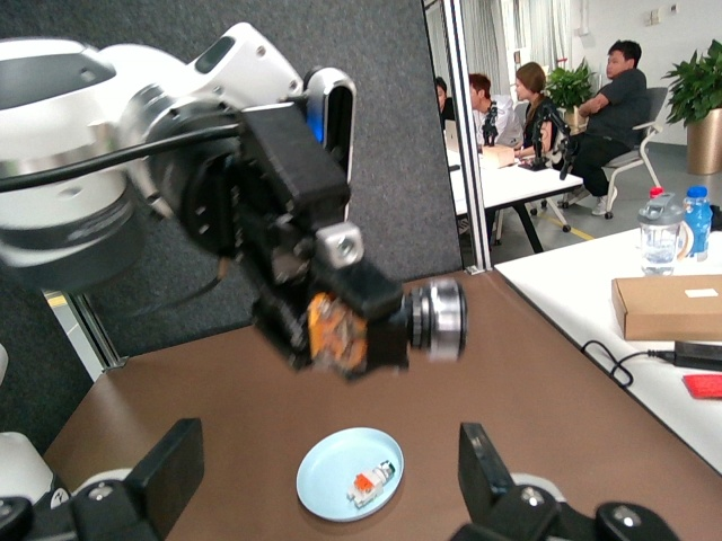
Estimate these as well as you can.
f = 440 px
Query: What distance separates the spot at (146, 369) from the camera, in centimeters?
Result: Approx. 123.1 centimeters
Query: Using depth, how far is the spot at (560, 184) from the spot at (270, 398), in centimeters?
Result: Approx. 167.9 centimeters
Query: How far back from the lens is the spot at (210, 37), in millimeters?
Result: Approx. 1130 millimeters
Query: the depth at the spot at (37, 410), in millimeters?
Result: Approx. 1072 millimeters
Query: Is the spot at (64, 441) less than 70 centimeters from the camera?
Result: Nope
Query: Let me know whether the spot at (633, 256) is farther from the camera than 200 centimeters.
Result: Nope
